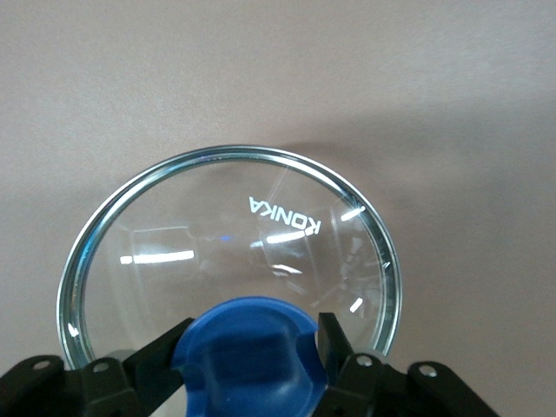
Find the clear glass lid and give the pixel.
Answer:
(230, 248)

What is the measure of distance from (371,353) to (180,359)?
72mm

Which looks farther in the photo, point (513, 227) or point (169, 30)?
point (513, 227)

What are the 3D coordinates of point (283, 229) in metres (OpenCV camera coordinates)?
(0.002, 0.012, 0.238)

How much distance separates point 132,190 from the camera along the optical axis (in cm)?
16.9

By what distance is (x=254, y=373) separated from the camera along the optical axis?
139 millimetres

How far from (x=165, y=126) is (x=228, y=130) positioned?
0.043m

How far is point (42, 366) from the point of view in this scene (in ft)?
0.329

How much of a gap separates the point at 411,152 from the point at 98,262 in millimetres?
241

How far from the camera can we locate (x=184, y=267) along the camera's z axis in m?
0.244

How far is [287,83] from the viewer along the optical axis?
0.221 m

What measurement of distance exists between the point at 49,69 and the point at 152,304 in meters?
0.176

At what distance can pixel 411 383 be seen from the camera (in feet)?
0.337

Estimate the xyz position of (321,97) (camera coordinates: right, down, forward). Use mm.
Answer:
(27, -76, 223)

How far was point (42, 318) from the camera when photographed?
0.258 m

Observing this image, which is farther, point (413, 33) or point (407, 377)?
point (413, 33)

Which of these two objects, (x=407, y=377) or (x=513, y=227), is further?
(x=513, y=227)

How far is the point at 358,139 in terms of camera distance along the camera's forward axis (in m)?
0.230
